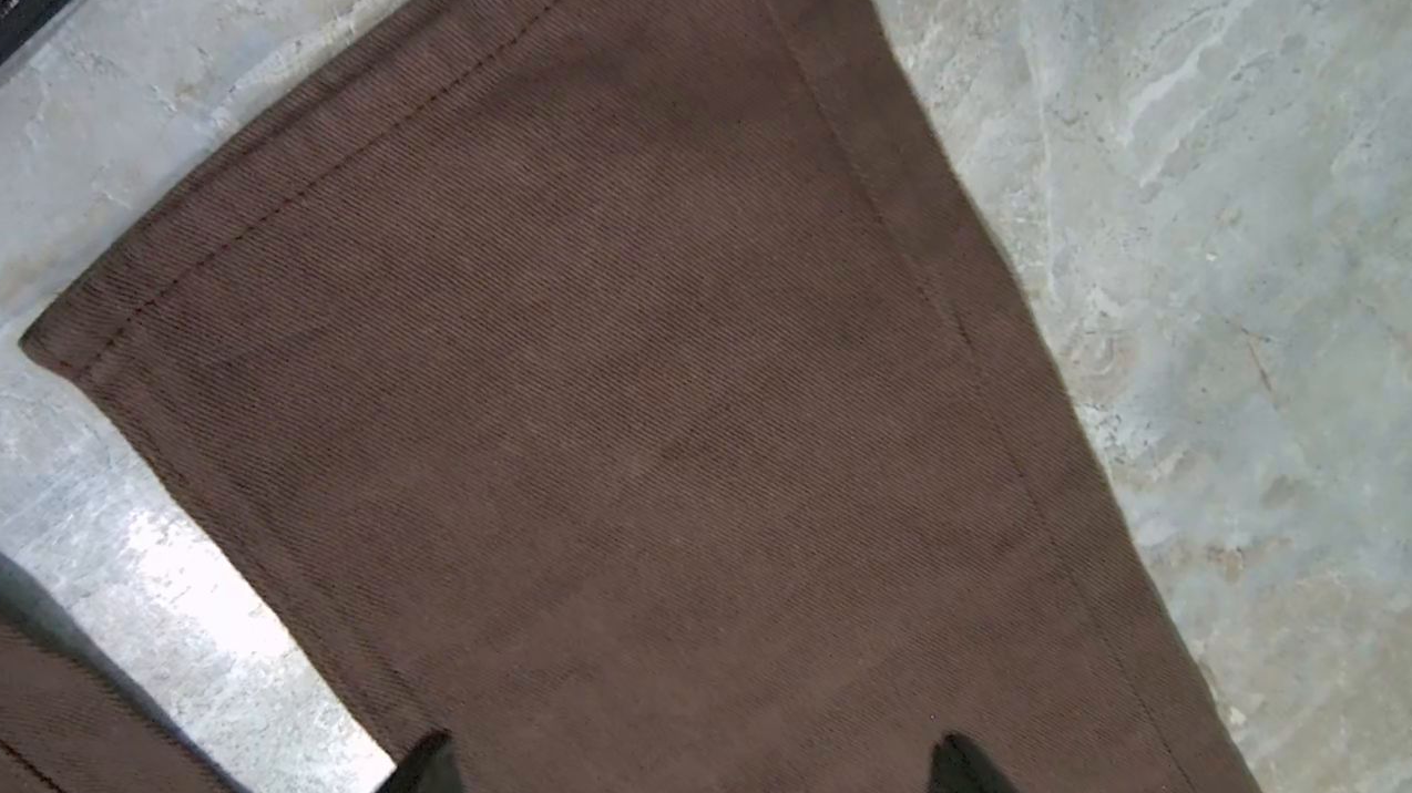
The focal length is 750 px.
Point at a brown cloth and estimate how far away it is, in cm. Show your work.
Location: (572, 358)
Opposite edges: (357, 716), (1056, 376)
Size in pixels = √((1056 - 357)² + (716 - 376)²) = 777 px
Real size ≈ 22.7 cm
Depth = focal length × real size / size in pixels = 750 × 22.7 / 777 = 21.9 cm
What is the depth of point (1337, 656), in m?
0.273
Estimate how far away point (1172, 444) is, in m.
0.244
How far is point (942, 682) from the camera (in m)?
0.245
